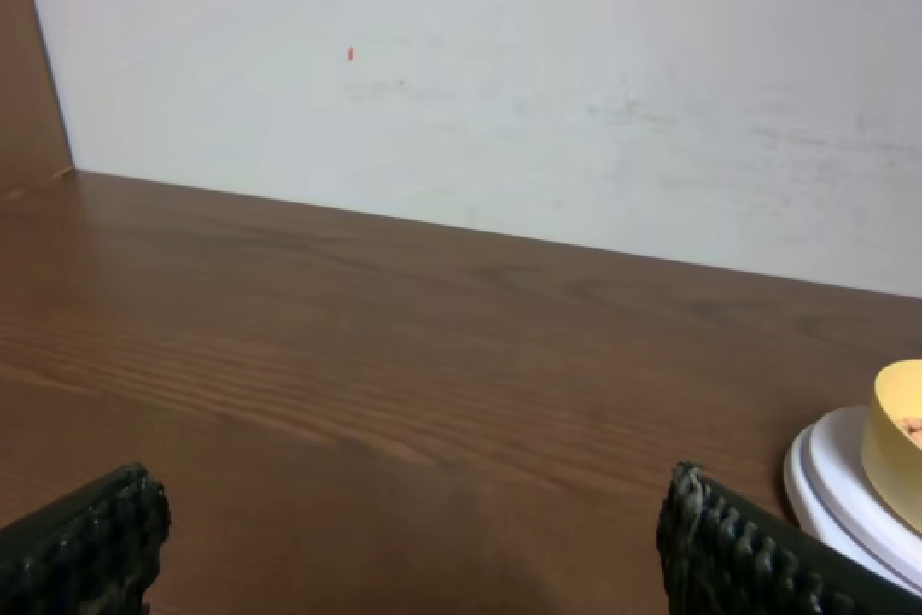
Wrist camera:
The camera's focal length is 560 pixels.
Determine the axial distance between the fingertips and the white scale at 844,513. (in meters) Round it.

0.13

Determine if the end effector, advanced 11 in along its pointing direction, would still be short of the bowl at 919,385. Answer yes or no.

no

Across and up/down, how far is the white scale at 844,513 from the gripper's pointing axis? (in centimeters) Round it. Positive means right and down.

(21, 14)

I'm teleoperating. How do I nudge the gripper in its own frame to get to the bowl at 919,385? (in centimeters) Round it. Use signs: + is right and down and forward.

(27, 10, 18)

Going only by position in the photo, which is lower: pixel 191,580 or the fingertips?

pixel 191,580

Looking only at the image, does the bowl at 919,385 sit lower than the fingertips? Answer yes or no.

no

